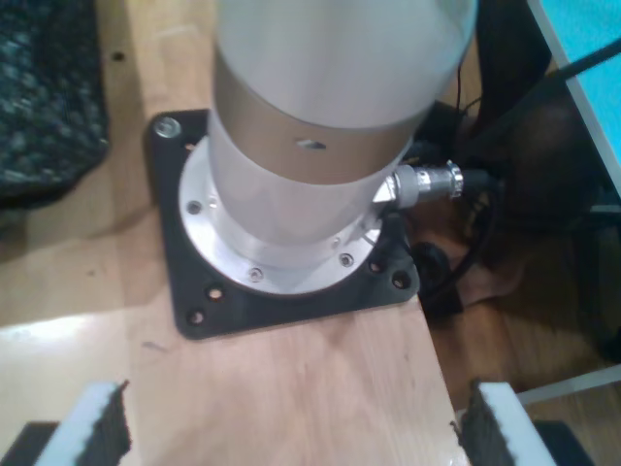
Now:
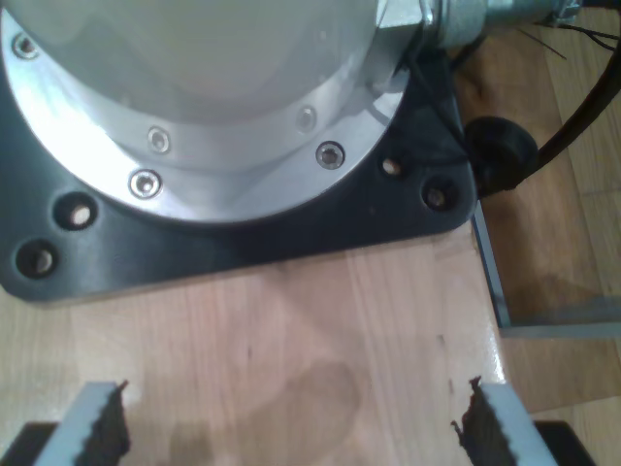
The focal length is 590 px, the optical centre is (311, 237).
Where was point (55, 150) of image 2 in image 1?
[210, 259]
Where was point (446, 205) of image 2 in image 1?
[404, 286]
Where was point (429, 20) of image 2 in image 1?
[393, 198]
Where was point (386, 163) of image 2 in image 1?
[372, 265]
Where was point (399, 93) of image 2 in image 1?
[378, 230]
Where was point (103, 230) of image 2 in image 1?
[229, 300]
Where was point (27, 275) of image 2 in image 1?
[190, 324]
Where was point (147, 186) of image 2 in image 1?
[255, 276]
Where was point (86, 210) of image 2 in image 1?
[219, 290]
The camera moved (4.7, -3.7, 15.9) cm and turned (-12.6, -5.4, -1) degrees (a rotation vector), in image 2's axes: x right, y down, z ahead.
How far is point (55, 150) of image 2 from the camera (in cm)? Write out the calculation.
Same point in image 1: (210, 259)
Lens distortion: small
Without the rotation = (210, 259) rotated by (12.6, 5.4, 1) degrees = (266, 127)
Shift in x = 266 − 55 = 211 px
Pixels from centre = 266 − 311 = -45 px
Depth = (focal length × move right − pixels from centre × move ahead) / shift = (590 × 4.7 − (-45) × 15.9) / 211 = (2773 − (-715.5)) / 211 = 3488.5 / 211 = 16.5 cm
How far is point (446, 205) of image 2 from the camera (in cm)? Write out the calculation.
Same point in image 1: (404, 286)
Lens distortion: small
Without the rotation = (404, 286) rotated by (12.6, 5.4, 1) degrees = (463, 157)
Shift in y = 157 − 205 = -48 px
Pixels from centre = 157 − 237 = -80 px
Depth = (focal length × move down − pixels from centre × move ahead) / shift = (590 × (-3.7) − (-80) × 15.9) / (-48) = (-2183 − (-1272)) / (-48) = -911 / (-48) = 19.0 cm
